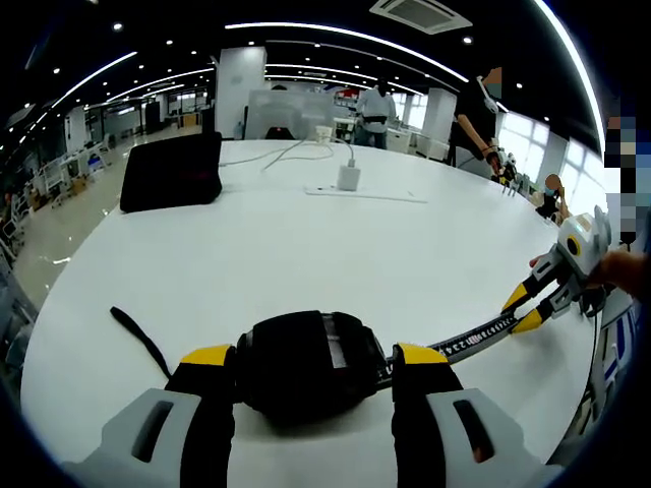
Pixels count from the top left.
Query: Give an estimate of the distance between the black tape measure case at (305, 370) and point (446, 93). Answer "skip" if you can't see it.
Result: 714.7 cm
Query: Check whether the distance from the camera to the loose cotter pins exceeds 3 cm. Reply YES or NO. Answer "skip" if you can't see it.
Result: skip
